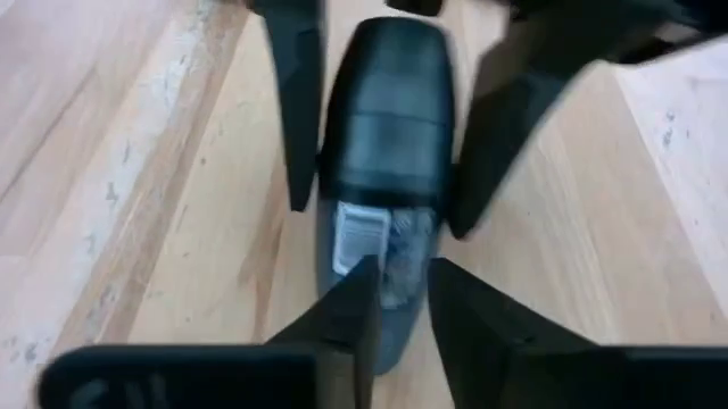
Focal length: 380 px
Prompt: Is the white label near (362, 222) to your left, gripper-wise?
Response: yep

